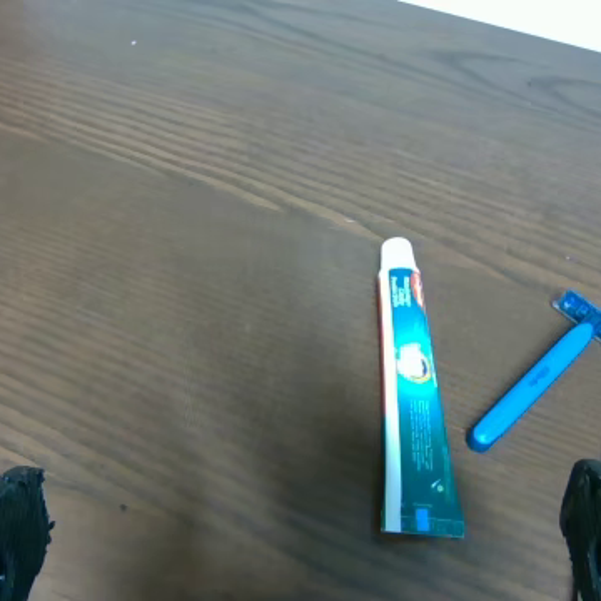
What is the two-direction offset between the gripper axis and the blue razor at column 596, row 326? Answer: Right 156 mm, then down 62 mm.
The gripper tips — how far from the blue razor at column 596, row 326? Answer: 242 mm.
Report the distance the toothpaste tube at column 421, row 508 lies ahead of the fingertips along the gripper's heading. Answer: 82 mm.
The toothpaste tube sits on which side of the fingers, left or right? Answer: Right.
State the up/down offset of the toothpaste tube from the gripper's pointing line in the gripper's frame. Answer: Down 91 mm.
